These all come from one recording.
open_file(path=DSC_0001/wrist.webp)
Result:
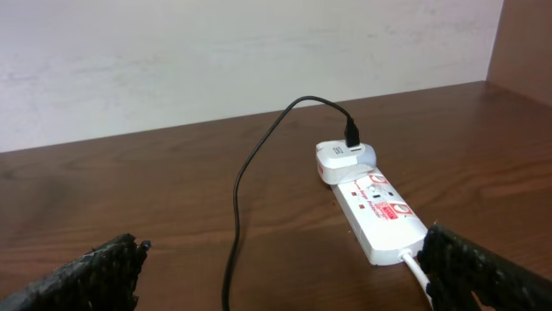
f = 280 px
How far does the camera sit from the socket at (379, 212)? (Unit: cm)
29.9
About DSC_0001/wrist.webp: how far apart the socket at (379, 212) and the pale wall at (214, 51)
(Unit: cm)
42.7
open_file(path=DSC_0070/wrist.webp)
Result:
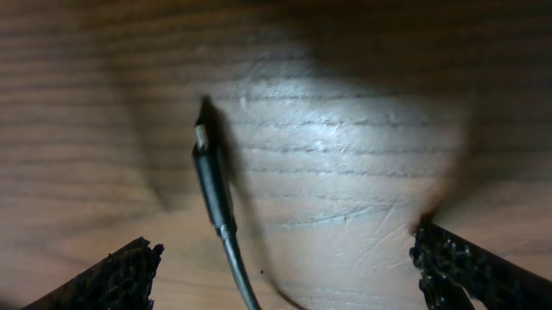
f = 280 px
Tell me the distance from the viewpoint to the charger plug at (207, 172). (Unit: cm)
6.9
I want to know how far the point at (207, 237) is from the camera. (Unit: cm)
11.2
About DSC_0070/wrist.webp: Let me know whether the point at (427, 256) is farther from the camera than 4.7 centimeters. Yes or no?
yes
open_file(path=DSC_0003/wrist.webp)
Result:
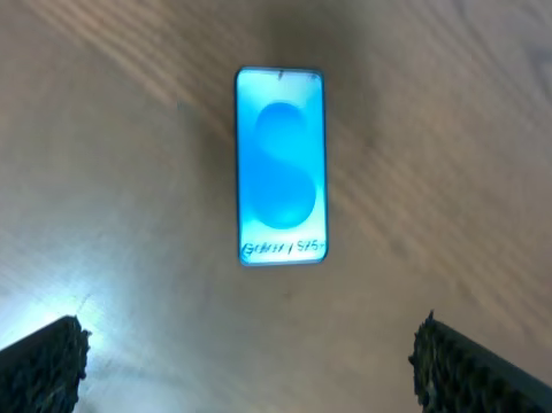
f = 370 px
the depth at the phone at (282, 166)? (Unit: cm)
30.2
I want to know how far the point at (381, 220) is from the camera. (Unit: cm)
33.7
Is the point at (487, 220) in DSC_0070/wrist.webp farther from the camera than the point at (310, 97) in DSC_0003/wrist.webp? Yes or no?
no
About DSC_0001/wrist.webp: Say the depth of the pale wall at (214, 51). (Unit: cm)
54.7
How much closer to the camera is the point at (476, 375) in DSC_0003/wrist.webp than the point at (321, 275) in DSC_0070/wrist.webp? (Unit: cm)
4.9
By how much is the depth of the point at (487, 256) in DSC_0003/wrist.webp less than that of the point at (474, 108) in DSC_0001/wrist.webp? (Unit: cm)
17.0
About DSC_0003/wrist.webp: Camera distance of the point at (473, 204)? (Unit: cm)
36.5
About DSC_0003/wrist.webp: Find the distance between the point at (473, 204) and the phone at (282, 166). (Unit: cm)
19.6
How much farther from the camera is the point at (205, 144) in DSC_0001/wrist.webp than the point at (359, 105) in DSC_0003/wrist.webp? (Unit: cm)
19.6
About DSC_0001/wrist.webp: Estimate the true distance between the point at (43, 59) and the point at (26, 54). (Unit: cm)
2.6
